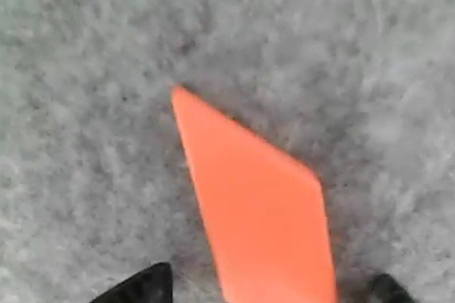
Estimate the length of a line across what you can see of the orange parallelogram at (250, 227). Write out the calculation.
Physical size: about 2.6 cm
Edges: (208, 239), (324, 208)
Size in the image = sqrt((324 - 208)^2 + (239 - 208)^2) = 120 px
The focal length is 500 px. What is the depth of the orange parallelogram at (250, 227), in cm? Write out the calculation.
Depth = focal length * physical size / size in the image = 500 * 2.6 / 120 = 10.8 cm
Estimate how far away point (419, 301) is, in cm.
12.1
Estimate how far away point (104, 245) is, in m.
0.121
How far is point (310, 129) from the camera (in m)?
0.106
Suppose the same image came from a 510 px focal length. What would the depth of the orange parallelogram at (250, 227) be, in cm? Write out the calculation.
Depth = focal length * physical size / size in the image = 510 * 2.6 / 120 = 11.1 cm
